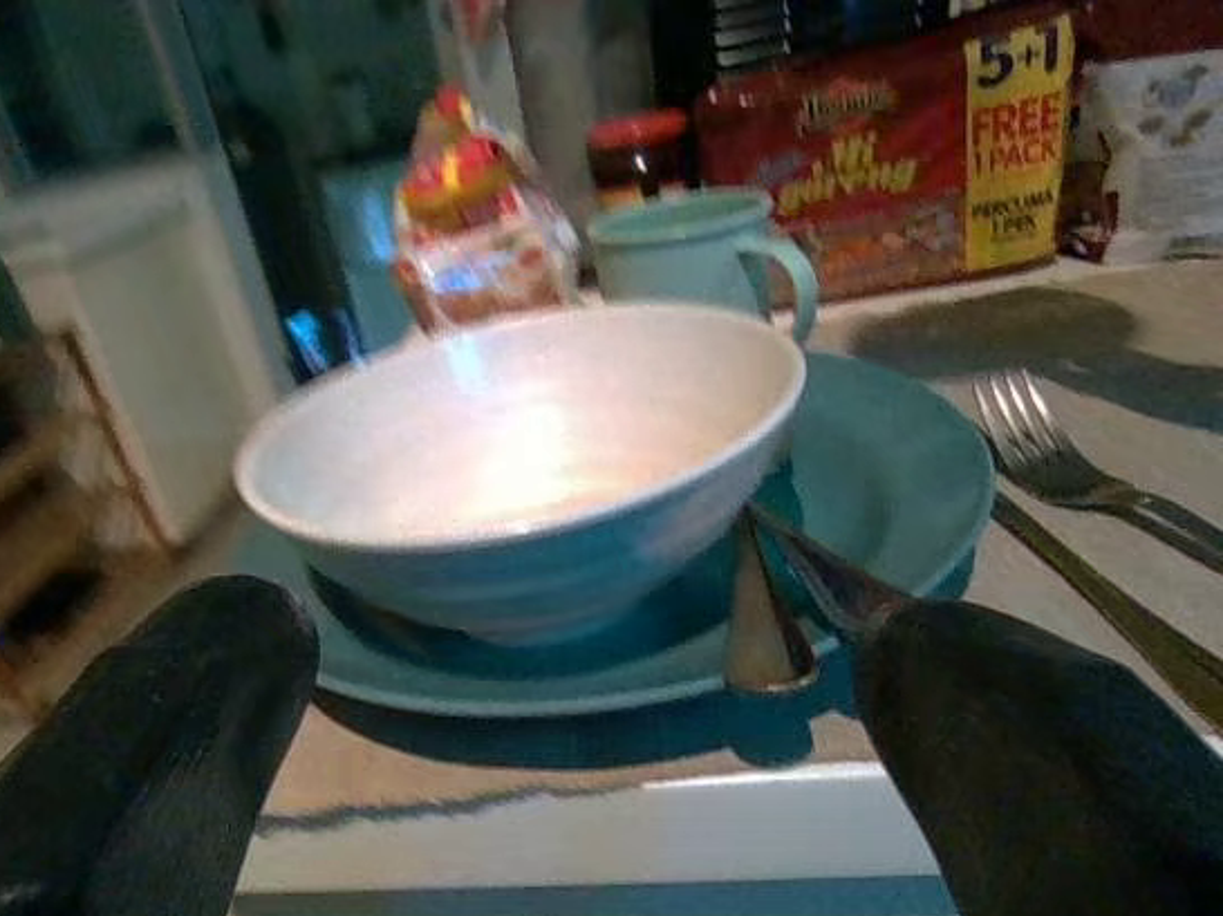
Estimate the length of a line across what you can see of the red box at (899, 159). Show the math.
Actual size ≈ 12.1 cm
Endpoints: (877, 47), (924, 282)
Apparent size = √((924 - 877)² + (282 - 47)²) = 240 px
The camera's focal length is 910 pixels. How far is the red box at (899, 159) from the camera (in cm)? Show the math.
Distance = focal length · actual size / apparent size = 910 · 12.1 / 240 = 45.9 cm
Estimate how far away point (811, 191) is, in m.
0.479
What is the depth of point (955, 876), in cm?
8.5
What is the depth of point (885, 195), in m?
0.474
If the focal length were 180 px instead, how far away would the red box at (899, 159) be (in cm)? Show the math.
Distance = focal length · actual size / apparent size = 180 · 12.1 / 240 = 9.1 cm
